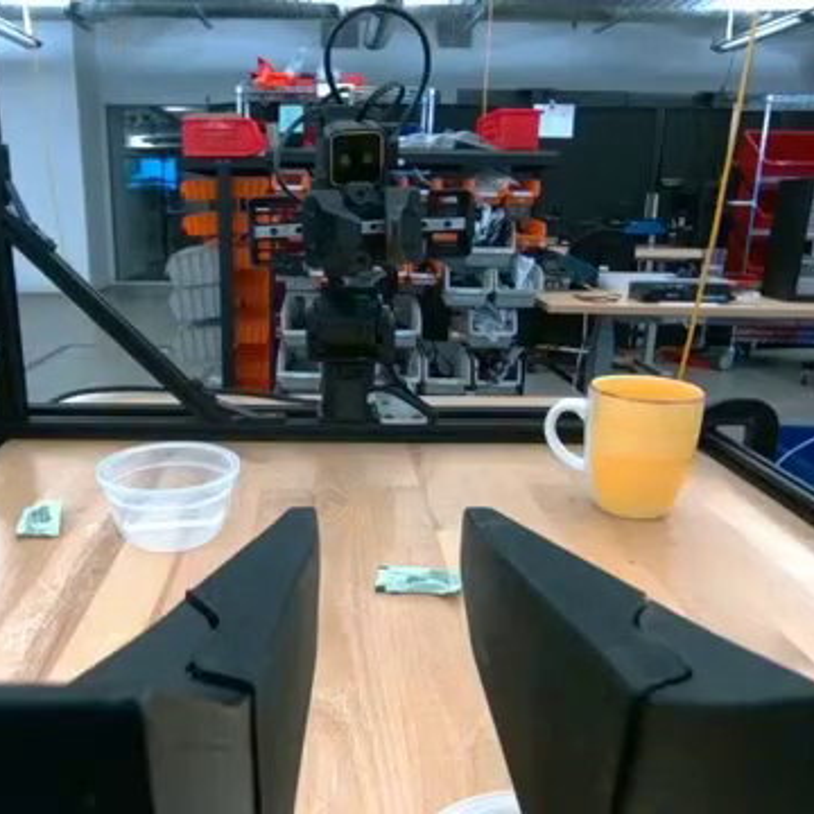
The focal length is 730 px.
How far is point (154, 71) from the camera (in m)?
5.086
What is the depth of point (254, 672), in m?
0.060
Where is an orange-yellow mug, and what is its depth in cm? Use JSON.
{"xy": [641, 410], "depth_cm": 54.0}
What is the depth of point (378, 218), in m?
0.583
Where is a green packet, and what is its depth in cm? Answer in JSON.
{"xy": [399, 577], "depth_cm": 48.5}
